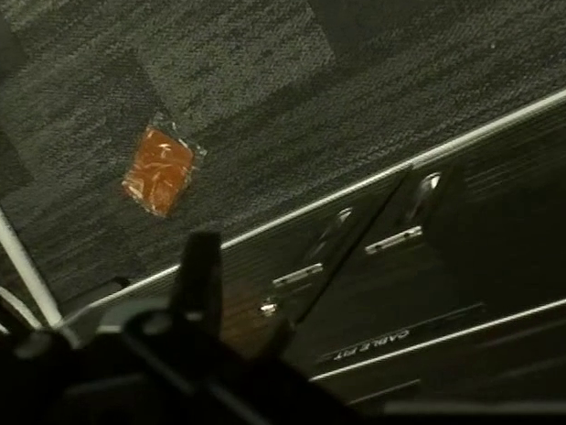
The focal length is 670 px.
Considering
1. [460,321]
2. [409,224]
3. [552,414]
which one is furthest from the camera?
[409,224]

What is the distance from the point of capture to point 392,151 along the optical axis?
42.09 inches

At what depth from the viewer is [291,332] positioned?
1.376 feet

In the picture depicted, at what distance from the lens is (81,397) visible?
10.6 centimetres

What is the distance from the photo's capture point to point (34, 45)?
1.228 metres

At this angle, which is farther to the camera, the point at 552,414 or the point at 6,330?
the point at 6,330

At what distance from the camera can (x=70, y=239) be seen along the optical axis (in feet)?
4.356

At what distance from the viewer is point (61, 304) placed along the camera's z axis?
4.551 ft

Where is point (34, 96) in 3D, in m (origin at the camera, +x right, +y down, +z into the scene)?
(-0.464, -0.216, 1.259)

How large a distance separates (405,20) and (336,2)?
10.9 cm

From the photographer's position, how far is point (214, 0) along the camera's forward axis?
3.592ft

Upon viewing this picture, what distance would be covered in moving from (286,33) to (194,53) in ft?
0.549

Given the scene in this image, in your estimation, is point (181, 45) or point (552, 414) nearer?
point (552, 414)

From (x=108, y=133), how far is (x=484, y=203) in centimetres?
86.5

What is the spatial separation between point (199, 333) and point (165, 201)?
3.741 ft

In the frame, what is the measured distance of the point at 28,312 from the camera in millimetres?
1364

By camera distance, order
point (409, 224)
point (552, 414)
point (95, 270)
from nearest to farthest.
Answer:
point (552, 414), point (409, 224), point (95, 270)

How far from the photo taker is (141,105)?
3.917 ft

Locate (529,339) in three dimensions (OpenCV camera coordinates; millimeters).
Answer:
(97, 50, 264)

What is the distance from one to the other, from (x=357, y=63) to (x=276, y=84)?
0.457 ft

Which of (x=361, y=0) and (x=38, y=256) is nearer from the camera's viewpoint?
(x=361, y=0)

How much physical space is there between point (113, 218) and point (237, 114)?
1.098 feet

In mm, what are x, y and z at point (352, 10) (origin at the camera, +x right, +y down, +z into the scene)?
(106, -307, 1028)
